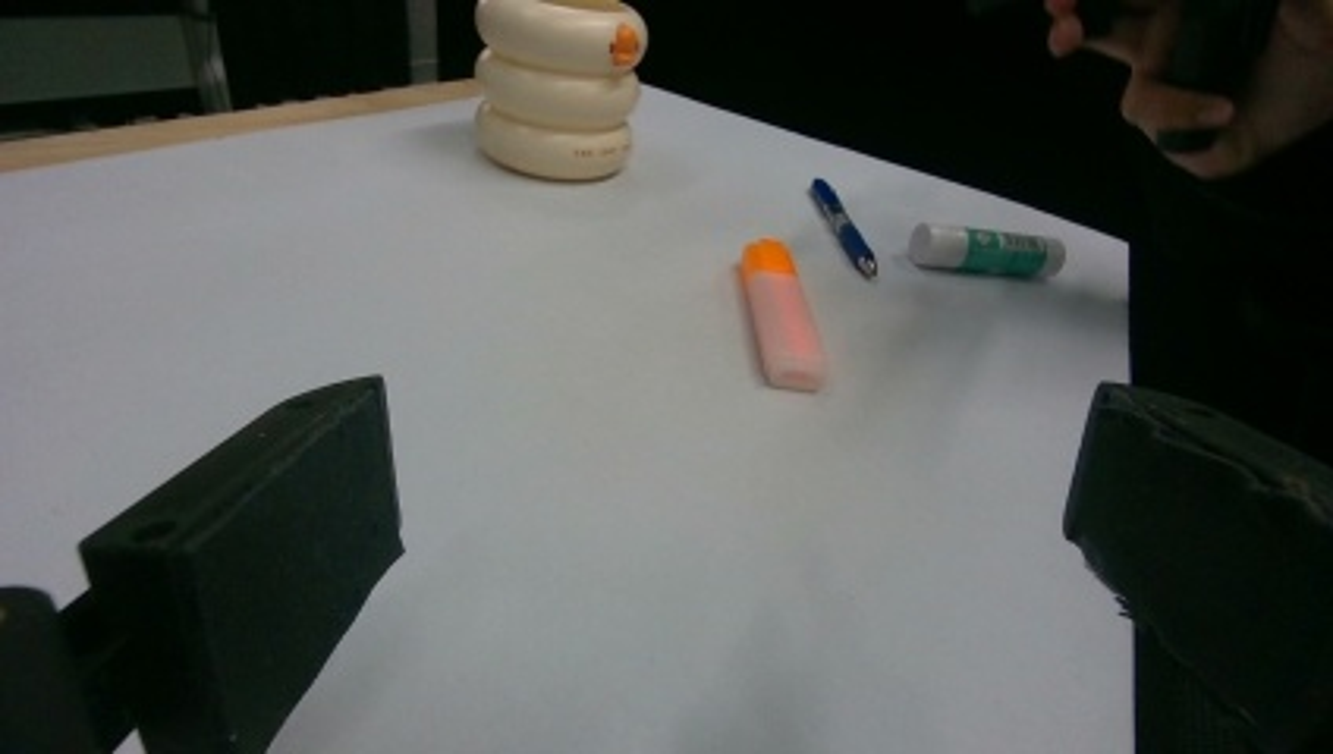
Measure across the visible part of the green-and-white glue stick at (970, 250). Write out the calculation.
Actual size: about 10.1 cm
Opposite edges: (910, 245), (1064, 260)
Size in the image = sqrt((1064 - 910)^2 + (260 - 245)^2) = 155 px
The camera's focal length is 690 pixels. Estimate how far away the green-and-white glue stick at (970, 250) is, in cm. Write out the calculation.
Depth = focal length * actual size / size in the image = 690 * 10.1 / 155 = 45.0 cm
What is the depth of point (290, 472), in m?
0.068
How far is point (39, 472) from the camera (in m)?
0.190
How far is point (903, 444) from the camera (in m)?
0.269
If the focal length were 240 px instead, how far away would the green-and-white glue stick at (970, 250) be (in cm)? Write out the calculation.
Depth = focal length * actual size / size in the image = 240 * 10.1 / 155 = 15.6 cm
